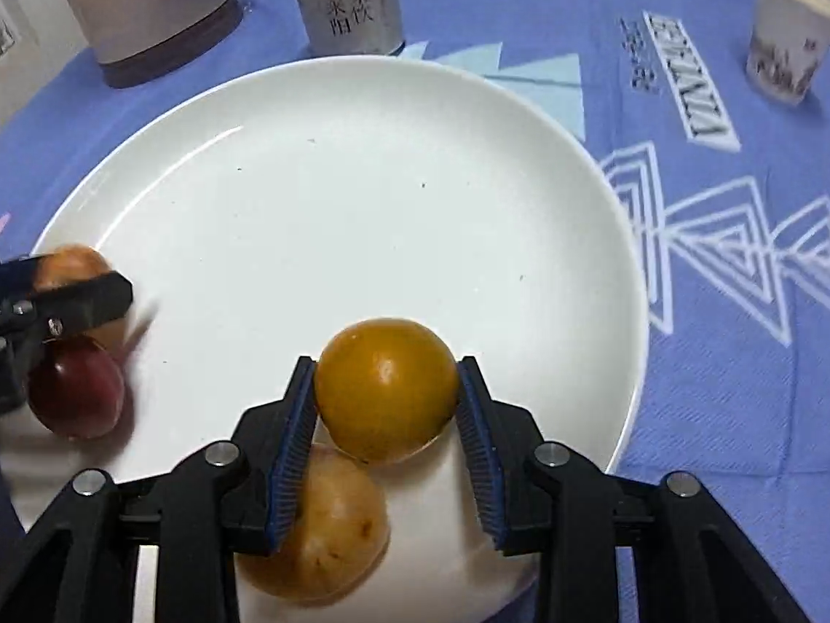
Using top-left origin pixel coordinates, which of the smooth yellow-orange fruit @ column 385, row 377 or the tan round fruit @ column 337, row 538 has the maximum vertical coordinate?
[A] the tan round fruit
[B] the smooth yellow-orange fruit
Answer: A
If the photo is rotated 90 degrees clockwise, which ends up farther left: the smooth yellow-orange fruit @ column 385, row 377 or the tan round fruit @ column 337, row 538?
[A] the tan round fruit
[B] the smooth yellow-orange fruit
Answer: A
